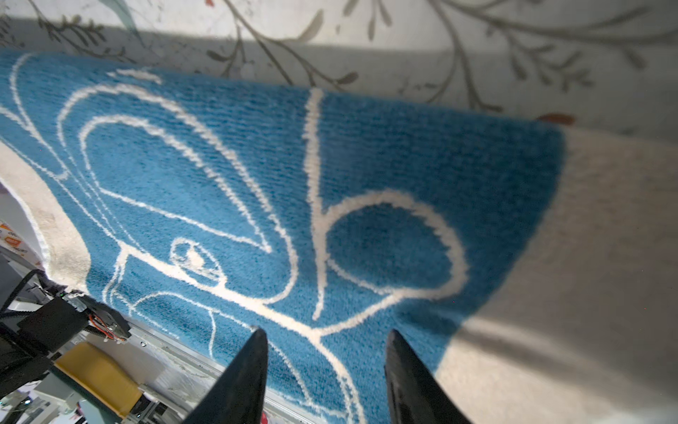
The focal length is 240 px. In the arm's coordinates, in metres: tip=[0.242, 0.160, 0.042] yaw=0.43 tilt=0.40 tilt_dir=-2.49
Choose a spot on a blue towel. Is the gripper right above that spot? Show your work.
Blue towel: pixel (321, 217)
Going straight down, the gripper lands at: (338, 308)
Gap right in the image ≈ -0.007 m
Gap up in the image ≈ 0.045 m
Image right, in the arm's axes = (cos(yaw), sin(yaw)) = (cos(0.43), sin(0.43)) = (0.909, 0.417)
Image up, in the arm's axes = (-sin(yaw), cos(yaw)) = (-0.417, 0.909)
Move = gap right * image right + gap up * image up = -0.007 * (0.909, 0.417) + 0.045 * (-0.417, 0.909) = (-0.025, 0.038) m
New position = tip + move = (0.242, 0.160) + (-0.025, 0.038) = (0.217, 0.198) m
Length of the move = sqrt((-0.025)^2 + 0.038^2) = 0.045 m
Lined up (within 0.02 m)? 0.045 >= 0.02, so no
